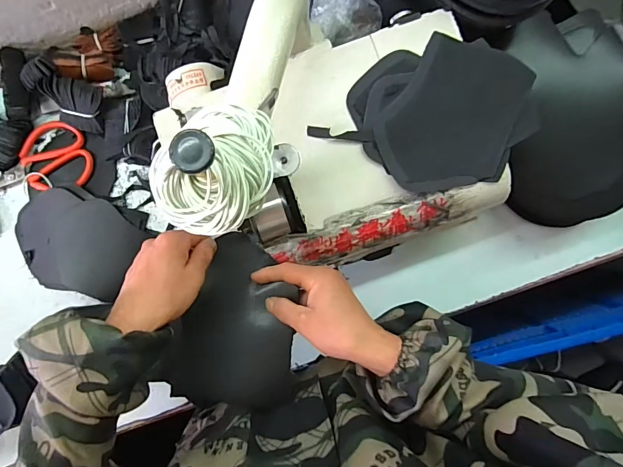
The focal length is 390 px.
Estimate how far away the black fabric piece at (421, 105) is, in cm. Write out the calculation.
Edge pixels: (358, 79), (507, 165)
Real size: about 17.9 cm
Size in the image = sqrt((507 - 358)^2 + (165 - 79)^2) = 172 px
Depth = focal length * real size / size in the image = 390 * 17.9 / 172 = 40.6 cm
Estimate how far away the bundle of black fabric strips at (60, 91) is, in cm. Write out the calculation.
Edge pixels: (20, 73), (101, 114)
Real size: about 12.4 cm
Size in the image = sqrt((101 - 20)^2 + (114 - 73)^2) = 91 px
Depth = focal length * real size / size in the image = 390 * 12.4 / 91 = 53.1 cm
